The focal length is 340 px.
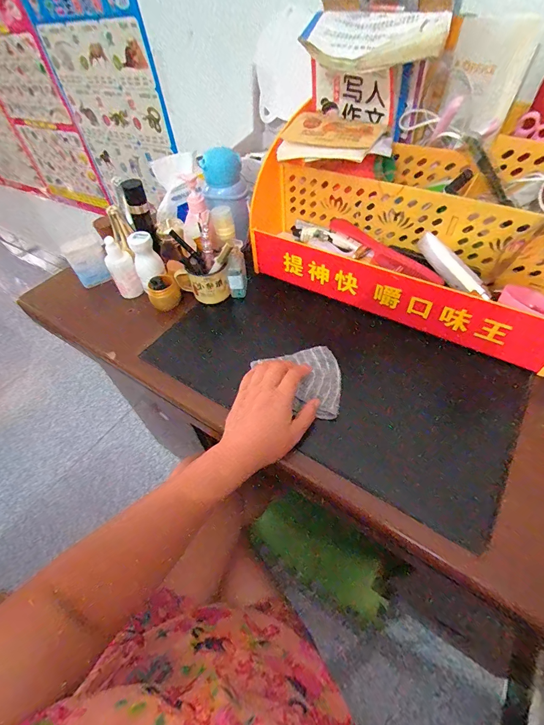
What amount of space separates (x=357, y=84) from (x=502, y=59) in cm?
18.3

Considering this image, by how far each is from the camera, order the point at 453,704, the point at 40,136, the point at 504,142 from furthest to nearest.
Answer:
the point at 40,136, the point at 453,704, the point at 504,142

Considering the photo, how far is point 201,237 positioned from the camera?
1.820ft

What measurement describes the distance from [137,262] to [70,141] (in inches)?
36.32

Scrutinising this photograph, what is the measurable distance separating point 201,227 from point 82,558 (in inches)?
18.90

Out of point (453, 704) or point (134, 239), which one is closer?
point (134, 239)

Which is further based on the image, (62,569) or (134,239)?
(134,239)

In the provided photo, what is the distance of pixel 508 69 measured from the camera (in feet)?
1.40

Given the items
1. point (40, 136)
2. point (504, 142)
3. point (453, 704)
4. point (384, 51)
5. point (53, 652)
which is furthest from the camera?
point (40, 136)

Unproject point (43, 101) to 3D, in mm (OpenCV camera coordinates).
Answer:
(-694, -793, 1021)

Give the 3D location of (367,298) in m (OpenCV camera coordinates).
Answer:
(0.157, -0.106, 0.552)

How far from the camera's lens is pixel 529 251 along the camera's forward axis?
0.46m

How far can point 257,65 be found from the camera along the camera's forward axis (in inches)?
25.25

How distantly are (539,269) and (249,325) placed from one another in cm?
48.3

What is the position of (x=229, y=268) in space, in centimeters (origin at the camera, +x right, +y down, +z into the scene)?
(-7.2, -15.9, 56.6)

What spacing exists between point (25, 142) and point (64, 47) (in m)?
0.45

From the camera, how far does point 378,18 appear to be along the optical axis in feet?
1.43

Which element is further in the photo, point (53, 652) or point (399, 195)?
point (399, 195)

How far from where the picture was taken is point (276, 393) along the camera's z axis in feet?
1.40

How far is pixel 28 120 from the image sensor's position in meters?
1.06

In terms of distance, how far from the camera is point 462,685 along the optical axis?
0.78 metres

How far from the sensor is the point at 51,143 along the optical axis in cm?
113.6

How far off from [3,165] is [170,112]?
28.01 inches
